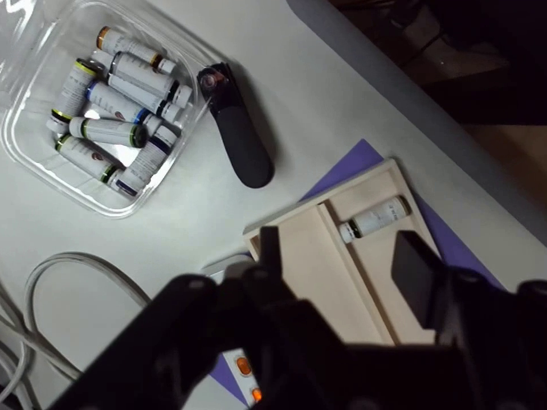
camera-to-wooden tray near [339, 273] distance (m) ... 0.490
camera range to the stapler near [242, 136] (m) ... 0.404
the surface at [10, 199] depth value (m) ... 0.466
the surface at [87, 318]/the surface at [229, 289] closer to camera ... surface at [229, 289]
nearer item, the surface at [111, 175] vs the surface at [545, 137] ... surface at [111, 175]
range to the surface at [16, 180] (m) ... 0.461
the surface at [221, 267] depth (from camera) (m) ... 0.473
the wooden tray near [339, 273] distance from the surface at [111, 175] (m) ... 0.278
